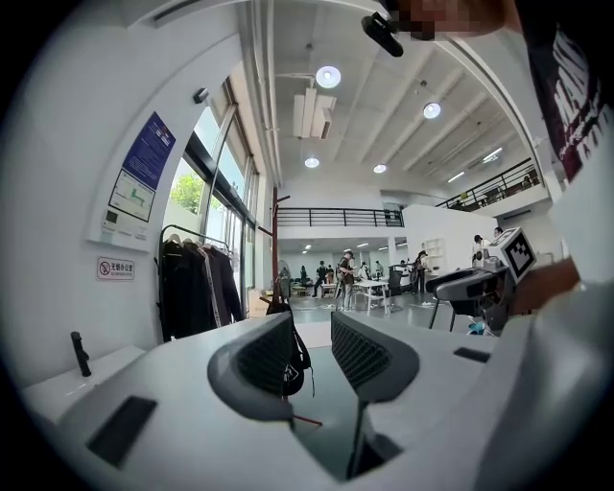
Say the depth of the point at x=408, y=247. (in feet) 18.2 ft.
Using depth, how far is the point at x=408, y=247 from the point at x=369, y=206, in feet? 8.1 ft.
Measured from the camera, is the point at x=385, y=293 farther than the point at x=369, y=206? No.
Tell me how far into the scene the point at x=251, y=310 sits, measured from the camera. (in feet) 10.0 ft.
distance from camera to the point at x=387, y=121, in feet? 12.1 ft.
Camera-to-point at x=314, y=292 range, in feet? 18.2 ft.
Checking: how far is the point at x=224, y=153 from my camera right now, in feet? 7.6 ft.
